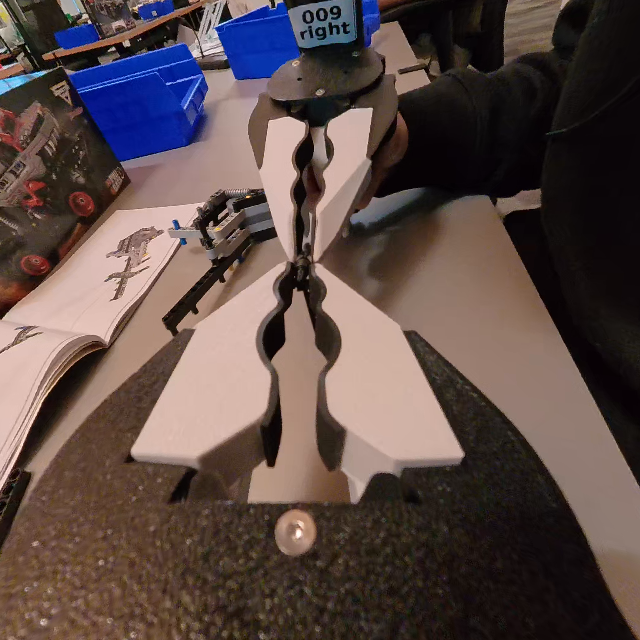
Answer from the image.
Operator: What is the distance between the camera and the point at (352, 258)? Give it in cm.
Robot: 27.4 centimetres.
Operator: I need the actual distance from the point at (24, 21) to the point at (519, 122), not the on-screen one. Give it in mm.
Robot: 3916 millimetres.
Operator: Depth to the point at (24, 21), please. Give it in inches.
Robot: 92.4 inches.
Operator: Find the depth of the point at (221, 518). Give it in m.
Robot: 0.052 metres.
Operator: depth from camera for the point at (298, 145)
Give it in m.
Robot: 0.187 metres.
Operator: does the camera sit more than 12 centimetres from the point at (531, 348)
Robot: Yes.
